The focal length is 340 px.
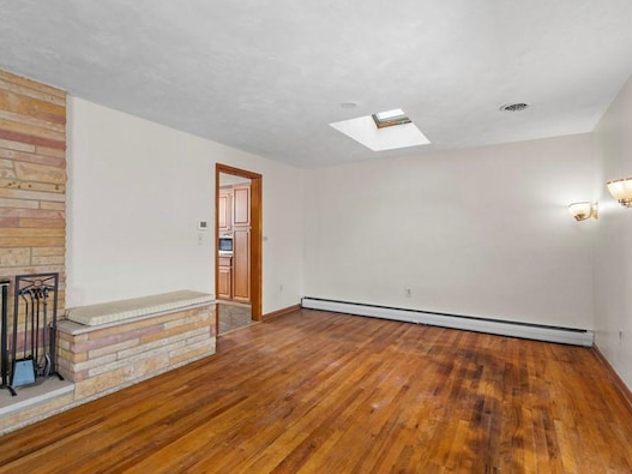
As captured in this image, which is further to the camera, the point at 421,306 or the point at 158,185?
the point at 421,306

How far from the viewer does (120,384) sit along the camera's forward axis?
2788 millimetres

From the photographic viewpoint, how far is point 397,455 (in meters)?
2.08

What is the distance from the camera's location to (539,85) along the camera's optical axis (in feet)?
9.42

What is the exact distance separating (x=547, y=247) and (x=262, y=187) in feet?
12.8

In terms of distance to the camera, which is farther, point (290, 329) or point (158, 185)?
point (290, 329)

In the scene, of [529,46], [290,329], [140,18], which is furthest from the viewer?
[290,329]

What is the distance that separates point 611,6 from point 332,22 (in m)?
1.45

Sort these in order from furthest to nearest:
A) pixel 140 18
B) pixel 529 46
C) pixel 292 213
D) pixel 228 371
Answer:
1. pixel 292 213
2. pixel 228 371
3. pixel 529 46
4. pixel 140 18

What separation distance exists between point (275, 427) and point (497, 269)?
12.3 ft

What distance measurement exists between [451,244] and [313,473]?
3893mm

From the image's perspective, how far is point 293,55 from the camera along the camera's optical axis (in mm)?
2276

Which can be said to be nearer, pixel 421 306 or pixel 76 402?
pixel 76 402

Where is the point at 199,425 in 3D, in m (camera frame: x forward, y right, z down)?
(2.31, -0.80, 1.29)

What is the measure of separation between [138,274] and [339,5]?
3.02m

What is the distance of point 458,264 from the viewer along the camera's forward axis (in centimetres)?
500

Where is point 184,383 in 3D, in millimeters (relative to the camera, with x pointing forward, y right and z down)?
(2937, -1161, 1280)

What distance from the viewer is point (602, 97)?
316 cm

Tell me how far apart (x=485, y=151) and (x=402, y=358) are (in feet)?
9.95

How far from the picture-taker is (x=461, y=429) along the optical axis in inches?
94.2

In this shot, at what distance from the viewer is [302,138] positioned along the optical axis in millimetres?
4215

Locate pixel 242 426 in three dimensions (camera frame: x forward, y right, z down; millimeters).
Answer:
(2314, -504, 1289)

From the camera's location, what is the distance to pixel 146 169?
350 cm
